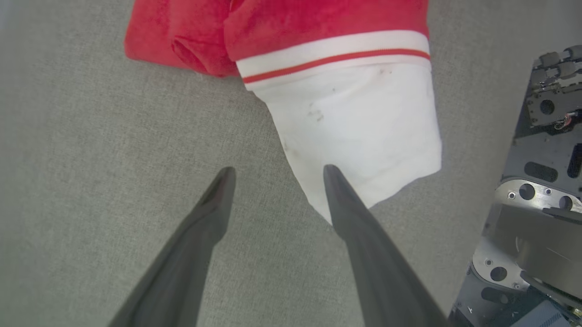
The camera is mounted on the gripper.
- Find the distance between point (521, 80) and the camera. [millimetres] Just the number.
= 167
- the depth at point (514, 287) (millimetres)? Just the number.
= 325
- Depth of point (57, 27) from the viewer (millimetres)? Just the number.
= 191
- Quick check: how far is point (474, 181) from point (339, 101) (millimetres)? Just the number.
= 127
- Would you say point (306, 99) sits under 310 mm away from the camera? Reply YES or NO.
= YES
